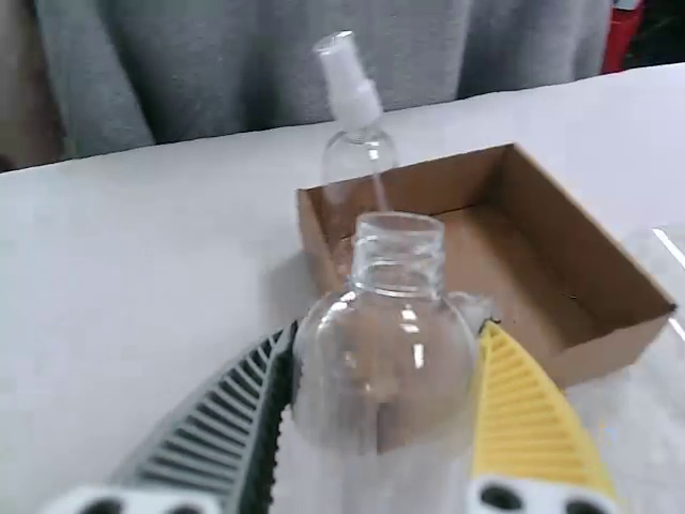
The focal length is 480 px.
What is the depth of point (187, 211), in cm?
42.0
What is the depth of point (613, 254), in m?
0.303
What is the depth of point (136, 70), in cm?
49.0
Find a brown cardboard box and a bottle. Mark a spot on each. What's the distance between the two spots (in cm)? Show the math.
Brown cardboard box: pixel (574, 299), depth ≈ 34.2 cm
Bottle: pixel (383, 352), depth ≈ 10.8 cm
Difference across the image ≈ 15.3 cm
Depth difference = 34.2 - 10.8 = 23.4 cm
Distance = √(difference across the image² + depth difference²) = √(15.3² + 23.4²) = 28.0 cm
